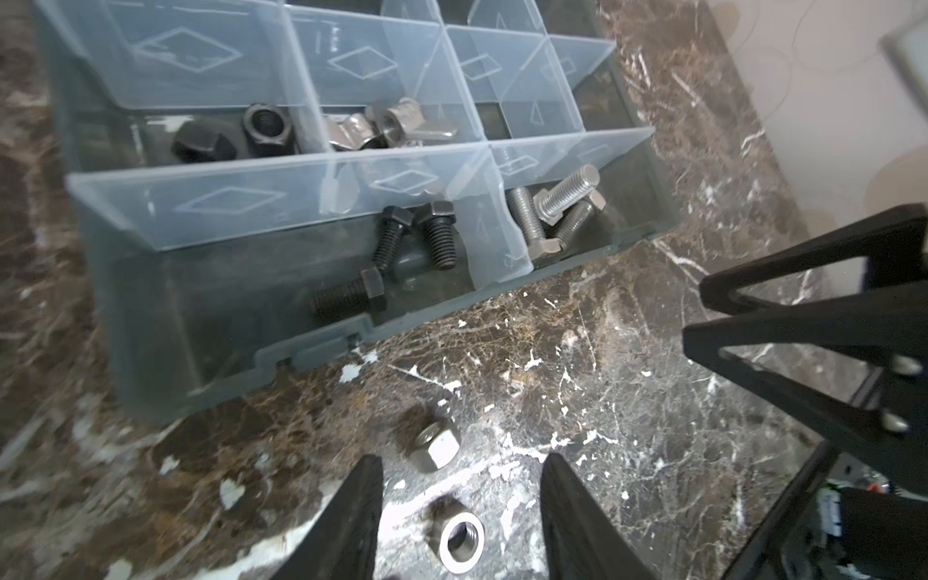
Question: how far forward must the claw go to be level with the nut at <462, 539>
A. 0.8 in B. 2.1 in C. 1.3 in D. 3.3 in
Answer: C. 1.3 in

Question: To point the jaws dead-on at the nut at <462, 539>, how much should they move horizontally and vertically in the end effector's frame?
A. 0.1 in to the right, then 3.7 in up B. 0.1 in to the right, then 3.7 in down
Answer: B. 0.1 in to the right, then 3.7 in down

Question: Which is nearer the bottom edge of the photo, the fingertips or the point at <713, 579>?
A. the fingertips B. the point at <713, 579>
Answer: B. the point at <713, 579>

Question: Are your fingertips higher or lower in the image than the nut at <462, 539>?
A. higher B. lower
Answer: A. higher

